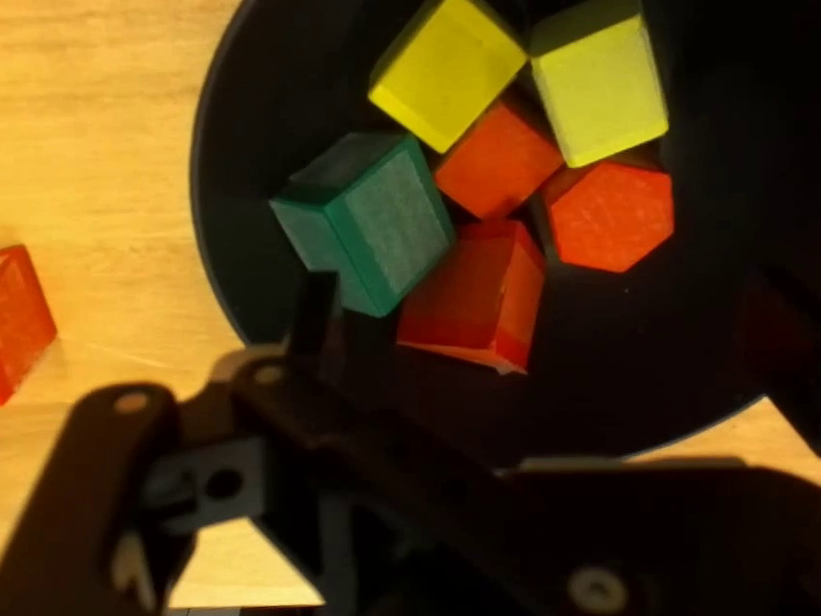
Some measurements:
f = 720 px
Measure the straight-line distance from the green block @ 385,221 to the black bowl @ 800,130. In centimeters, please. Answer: Around 11.4 centimeters.
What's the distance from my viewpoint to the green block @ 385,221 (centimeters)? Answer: Around 19.8 centimeters.
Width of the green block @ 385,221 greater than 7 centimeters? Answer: No.
